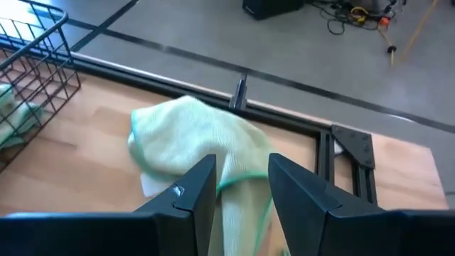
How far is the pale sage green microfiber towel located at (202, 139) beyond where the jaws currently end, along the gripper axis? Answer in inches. Roughly 5.4 inches.
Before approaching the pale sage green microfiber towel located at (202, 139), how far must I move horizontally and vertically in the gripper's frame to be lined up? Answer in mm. Move 36 millimeters left and 45 millimeters down.
